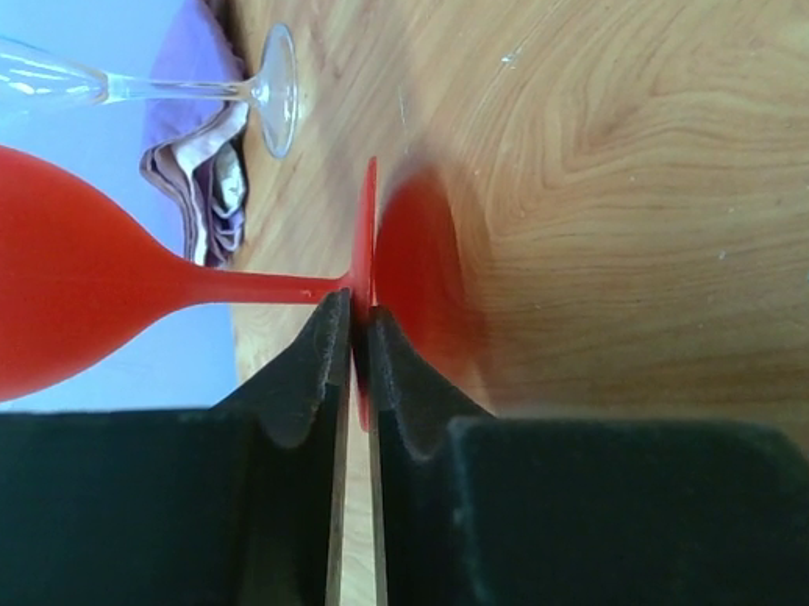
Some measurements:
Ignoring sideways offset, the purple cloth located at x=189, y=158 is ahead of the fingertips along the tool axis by 23.6 cm.
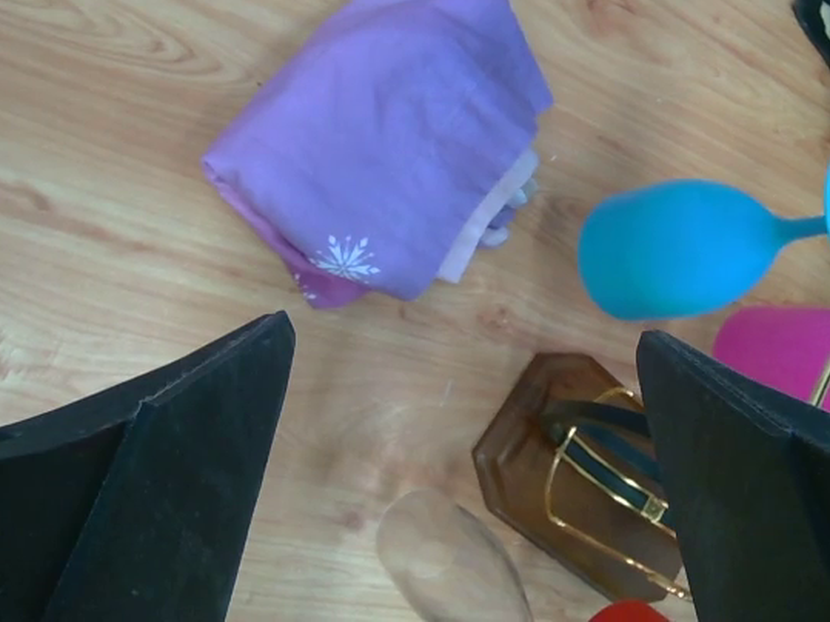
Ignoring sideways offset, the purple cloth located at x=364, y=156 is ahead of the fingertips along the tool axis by 19.3 cm.
